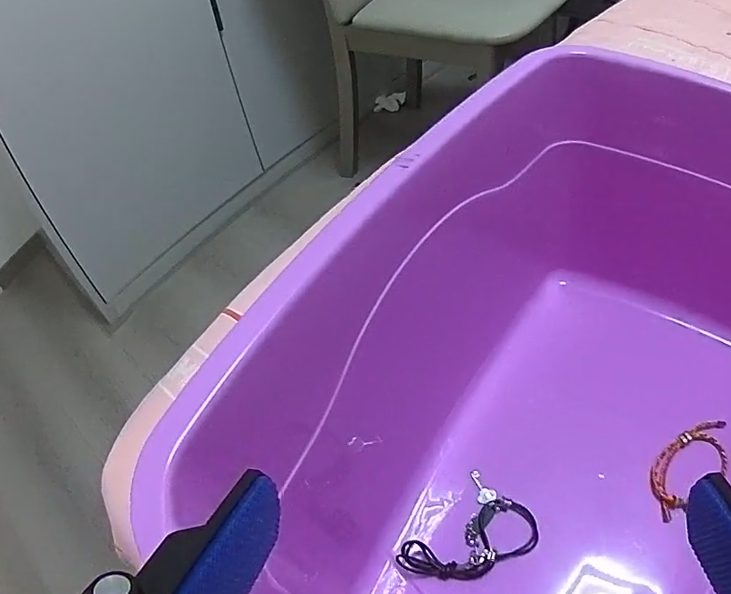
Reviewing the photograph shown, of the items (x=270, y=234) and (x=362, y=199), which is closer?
(x=362, y=199)

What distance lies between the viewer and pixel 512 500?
29.7cm

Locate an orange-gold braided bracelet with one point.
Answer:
(681, 467)

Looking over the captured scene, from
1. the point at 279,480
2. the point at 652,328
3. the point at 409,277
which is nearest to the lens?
the point at 279,480

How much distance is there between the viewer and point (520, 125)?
29.5 centimetres

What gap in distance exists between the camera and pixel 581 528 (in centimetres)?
28.1

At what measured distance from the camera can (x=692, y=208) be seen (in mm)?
310

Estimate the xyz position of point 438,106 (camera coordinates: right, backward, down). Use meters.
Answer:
(0.191, -1.482, -0.541)

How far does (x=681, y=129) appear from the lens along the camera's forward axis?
0.286 m

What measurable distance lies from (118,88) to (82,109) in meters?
0.083

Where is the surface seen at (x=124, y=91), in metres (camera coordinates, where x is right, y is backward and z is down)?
(-0.502, -0.973, -0.406)

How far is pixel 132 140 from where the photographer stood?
3.419ft

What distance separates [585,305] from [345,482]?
238 mm

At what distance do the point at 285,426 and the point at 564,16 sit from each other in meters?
1.103

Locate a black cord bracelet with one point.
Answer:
(476,539)

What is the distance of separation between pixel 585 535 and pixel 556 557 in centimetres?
2.3

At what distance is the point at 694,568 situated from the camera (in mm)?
245

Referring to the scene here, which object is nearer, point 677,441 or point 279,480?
point 279,480

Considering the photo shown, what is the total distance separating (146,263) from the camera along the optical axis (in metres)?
1.208
